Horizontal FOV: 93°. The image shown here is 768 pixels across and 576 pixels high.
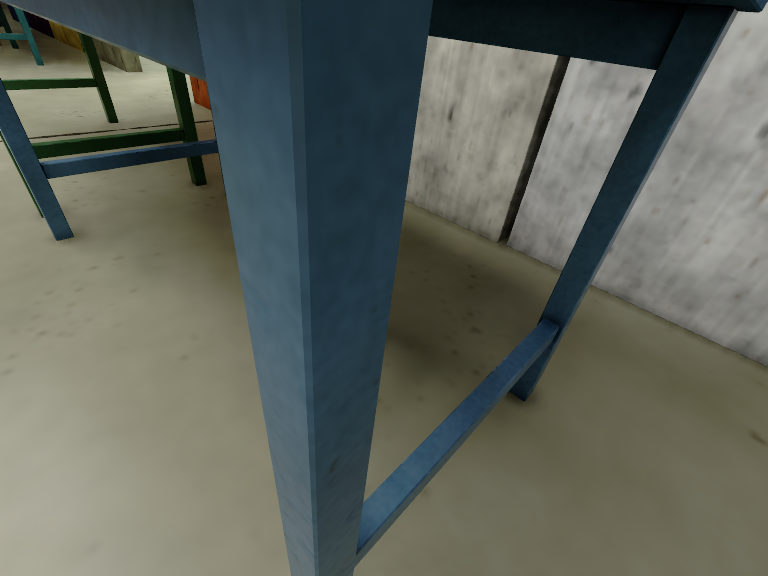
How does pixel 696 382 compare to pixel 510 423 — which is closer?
pixel 510 423

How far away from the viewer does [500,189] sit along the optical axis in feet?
4.158

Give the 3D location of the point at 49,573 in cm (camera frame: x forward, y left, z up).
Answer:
(48.9, 44.7, -38.1)

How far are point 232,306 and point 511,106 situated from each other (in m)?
1.016

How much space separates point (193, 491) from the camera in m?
0.586

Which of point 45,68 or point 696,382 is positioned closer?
point 696,382

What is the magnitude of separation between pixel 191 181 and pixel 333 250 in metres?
1.688

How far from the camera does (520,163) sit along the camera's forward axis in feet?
3.890

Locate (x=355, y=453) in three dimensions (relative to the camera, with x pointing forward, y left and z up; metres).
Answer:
(0.203, 0.016, -0.092)

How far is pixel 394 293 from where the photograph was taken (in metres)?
1.053

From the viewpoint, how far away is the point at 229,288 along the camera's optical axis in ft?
3.279

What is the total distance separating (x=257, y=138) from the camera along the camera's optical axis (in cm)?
9.4

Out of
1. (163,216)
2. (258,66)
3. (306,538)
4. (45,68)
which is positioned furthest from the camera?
(45,68)

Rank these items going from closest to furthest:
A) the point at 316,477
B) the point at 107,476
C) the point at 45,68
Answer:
the point at 316,477 < the point at 107,476 < the point at 45,68

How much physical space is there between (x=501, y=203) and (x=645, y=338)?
601mm

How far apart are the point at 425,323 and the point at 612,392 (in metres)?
0.455

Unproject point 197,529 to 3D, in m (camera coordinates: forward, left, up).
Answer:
(0.545, 0.278, -0.360)

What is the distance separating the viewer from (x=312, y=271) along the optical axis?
107 millimetres

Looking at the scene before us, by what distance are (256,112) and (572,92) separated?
1.197 metres

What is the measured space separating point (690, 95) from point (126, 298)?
1164mm

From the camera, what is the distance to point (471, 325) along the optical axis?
973 millimetres

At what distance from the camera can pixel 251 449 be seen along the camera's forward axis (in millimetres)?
649

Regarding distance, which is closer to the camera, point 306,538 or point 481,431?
point 306,538
